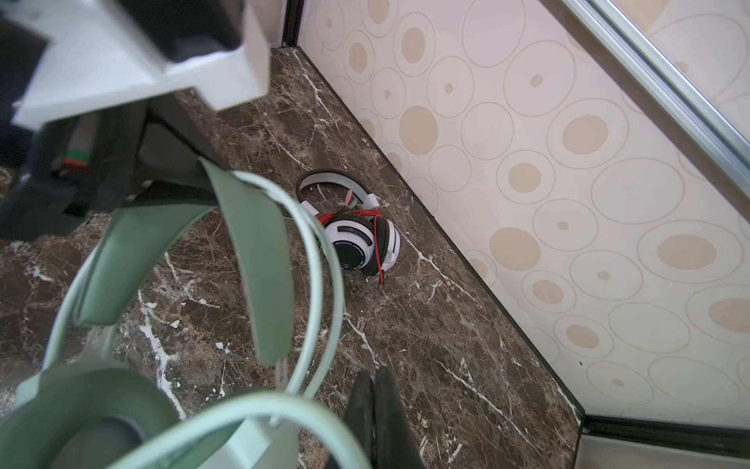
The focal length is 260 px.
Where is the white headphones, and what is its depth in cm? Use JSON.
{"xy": [365, 237], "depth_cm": 43.4}
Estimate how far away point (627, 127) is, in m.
0.384
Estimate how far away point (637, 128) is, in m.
0.377
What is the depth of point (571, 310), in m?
0.558
